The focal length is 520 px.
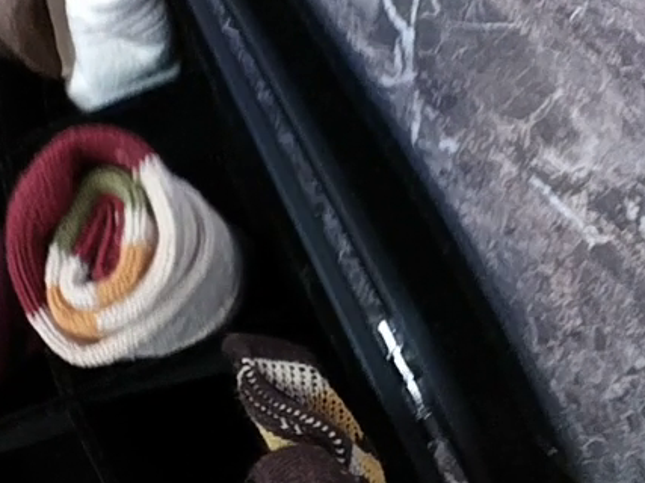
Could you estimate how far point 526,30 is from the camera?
0.252 metres

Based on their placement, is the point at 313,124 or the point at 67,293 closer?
the point at 67,293

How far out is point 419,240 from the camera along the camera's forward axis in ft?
0.382

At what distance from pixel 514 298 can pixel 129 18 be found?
180mm

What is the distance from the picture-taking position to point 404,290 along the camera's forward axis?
115 mm

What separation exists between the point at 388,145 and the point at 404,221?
1.9 centimetres

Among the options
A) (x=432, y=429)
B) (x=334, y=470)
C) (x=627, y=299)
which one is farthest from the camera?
(x=627, y=299)

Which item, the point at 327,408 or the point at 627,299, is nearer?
the point at 327,408

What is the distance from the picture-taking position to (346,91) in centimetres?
12.9

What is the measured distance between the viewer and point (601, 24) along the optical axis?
0.856 feet

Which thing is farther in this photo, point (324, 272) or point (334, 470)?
point (324, 272)

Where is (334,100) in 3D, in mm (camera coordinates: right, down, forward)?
(3, -36, 129)

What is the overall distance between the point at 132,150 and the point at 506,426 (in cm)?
9.8

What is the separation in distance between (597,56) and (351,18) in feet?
0.461

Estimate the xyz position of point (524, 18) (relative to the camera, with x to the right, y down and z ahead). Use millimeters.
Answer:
(113, -123, 256)

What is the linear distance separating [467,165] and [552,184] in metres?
0.042

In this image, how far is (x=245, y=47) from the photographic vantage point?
0.456ft

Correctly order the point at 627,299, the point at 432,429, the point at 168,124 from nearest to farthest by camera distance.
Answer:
the point at 432,429, the point at 168,124, the point at 627,299

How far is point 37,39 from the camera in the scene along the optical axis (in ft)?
0.542

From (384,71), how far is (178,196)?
0.523 ft

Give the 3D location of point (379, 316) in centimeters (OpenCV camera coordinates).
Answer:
(1.3, 1.7, 11.6)

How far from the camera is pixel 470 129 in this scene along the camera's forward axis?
227mm

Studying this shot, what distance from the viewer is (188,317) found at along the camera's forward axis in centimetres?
11.9
